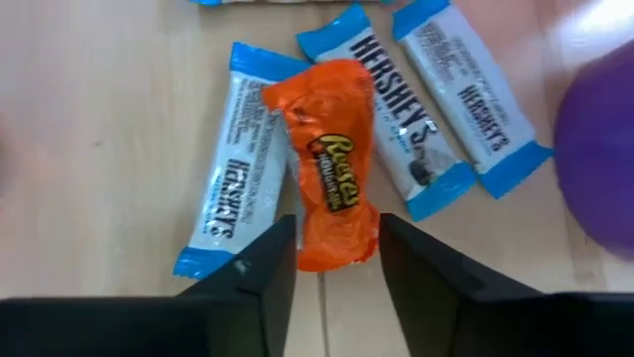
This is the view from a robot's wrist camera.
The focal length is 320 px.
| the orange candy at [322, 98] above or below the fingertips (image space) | above |
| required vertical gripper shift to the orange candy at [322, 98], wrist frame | 0.04 m up |
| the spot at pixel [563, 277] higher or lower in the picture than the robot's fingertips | lower |
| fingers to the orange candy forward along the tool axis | 0.03 m |
